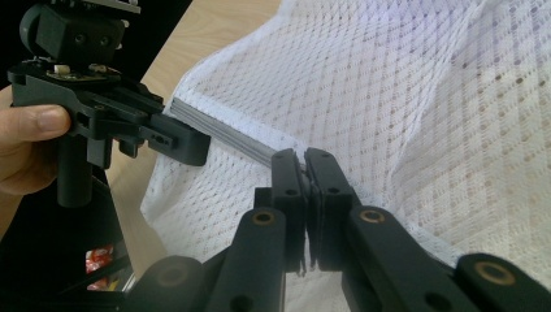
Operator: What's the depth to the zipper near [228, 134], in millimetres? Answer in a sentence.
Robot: Its depth is about 148 millimeters.
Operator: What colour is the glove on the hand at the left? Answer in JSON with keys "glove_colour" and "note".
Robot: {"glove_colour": null, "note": "The hand at the left is bare, with no glove on it."}
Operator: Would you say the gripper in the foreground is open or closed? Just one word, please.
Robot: Closed
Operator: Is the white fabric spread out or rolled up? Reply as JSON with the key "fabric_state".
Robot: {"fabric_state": "spread out"}
